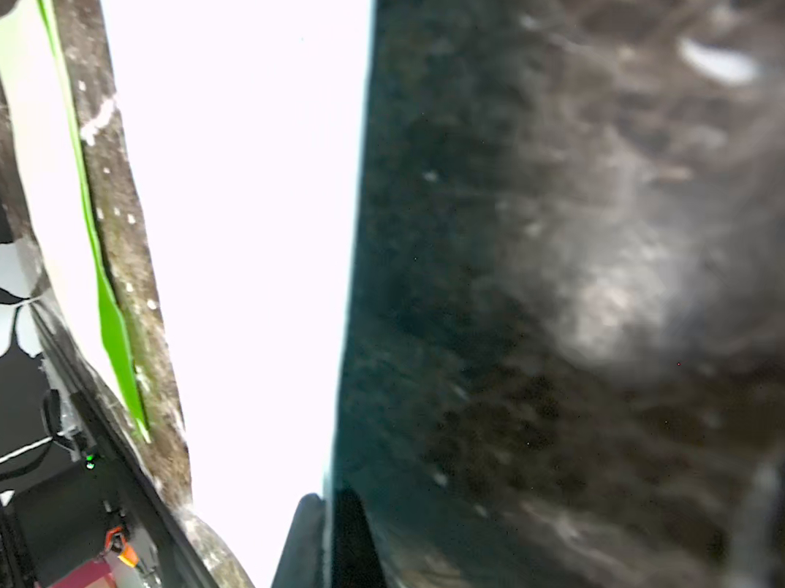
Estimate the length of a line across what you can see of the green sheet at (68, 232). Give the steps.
True size ≈ 21.1 cm
Edges: (16, 3), (101, 378)
Apparent size = √((101 - 16)² + (378 - 3)²) = 385 px
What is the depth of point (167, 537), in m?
0.29
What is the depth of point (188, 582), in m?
0.28
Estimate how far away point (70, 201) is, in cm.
25.5
